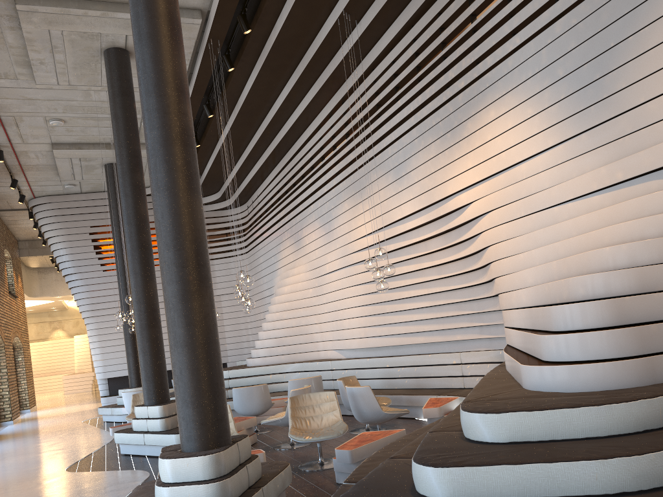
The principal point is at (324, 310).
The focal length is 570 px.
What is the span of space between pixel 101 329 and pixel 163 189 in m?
13.3

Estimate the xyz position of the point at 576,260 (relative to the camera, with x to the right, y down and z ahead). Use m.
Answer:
(1.92, -0.38, 4.35)

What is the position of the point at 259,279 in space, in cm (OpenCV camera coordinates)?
(-176, -81, 1530)

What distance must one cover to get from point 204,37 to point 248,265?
8.09 m

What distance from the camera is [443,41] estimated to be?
677cm

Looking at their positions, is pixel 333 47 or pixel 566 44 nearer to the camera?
pixel 566 44

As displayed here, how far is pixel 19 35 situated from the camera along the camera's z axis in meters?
8.07

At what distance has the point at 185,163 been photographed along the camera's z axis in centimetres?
425

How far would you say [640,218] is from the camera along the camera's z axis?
4.26 metres

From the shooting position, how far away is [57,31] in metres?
7.84

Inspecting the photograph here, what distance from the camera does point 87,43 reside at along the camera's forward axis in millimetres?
8241

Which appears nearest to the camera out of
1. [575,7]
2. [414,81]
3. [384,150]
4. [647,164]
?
[647,164]

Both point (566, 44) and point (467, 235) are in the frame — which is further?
point (467, 235)

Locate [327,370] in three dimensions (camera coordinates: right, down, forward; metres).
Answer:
(0.06, 1.11, 10.51)

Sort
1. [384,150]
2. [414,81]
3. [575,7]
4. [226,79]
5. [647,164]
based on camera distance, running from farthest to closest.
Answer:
1. [226,79]
2. [384,150]
3. [414,81]
4. [575,7]
5. [647,164]

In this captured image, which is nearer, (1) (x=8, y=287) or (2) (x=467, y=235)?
(2) (x=467, y=235)

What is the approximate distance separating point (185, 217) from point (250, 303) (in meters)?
4.32

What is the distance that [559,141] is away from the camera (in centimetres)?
517

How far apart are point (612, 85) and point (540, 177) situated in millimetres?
1028

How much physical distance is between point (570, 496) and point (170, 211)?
3173 mm

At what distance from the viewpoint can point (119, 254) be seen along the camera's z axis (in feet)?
43.8

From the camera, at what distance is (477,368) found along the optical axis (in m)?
8.04

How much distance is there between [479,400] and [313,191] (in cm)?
800
